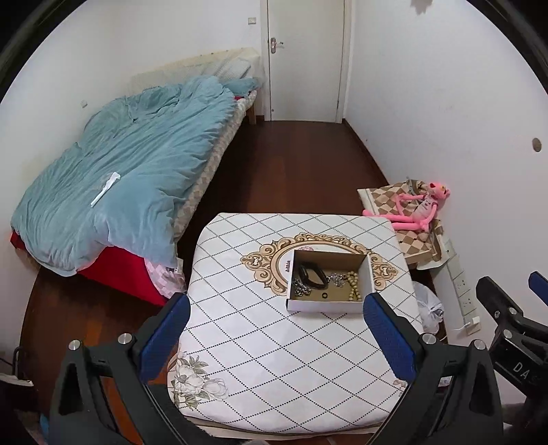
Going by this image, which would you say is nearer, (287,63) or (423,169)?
(423,169)

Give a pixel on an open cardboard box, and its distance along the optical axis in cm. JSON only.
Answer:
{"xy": [367, 274], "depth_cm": 43.6}

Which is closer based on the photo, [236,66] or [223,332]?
[223,332]

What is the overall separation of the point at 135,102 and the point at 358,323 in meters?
2.284

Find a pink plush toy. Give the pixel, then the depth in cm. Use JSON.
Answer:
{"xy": [418, 209], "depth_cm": 84.4}

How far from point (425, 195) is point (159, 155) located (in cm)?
116.7

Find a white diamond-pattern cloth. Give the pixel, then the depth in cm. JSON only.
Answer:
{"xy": [274, 359], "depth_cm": 37.3}

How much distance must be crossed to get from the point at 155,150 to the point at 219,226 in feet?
1.505

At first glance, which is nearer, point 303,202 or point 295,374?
point 295,374

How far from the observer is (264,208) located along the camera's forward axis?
1.322 m

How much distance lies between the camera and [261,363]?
14.48 inches

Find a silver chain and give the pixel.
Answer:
[301,291]

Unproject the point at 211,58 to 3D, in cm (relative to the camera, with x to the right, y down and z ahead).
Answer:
(-65.5, -178.4, 153.5)

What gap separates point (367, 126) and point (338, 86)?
2.464 feet

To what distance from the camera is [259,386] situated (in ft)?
1.102

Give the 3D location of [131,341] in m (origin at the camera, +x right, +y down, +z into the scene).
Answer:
(-0.060, 0.045, 0.063)

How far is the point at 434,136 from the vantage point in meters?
0.748

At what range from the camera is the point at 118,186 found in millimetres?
472

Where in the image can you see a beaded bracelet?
(355,289)

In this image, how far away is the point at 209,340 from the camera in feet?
1.306

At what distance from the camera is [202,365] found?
0.360 m

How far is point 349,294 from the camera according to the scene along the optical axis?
0.462m

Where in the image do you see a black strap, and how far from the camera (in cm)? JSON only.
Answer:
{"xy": [312, 274], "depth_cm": 49.9}
